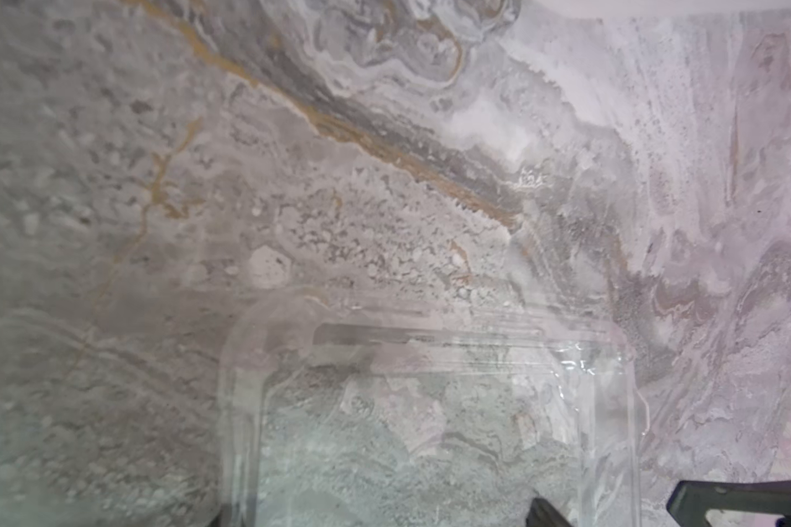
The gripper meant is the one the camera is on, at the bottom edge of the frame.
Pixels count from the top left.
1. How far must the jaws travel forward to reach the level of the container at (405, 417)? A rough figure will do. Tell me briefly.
Still 4 centimetres.
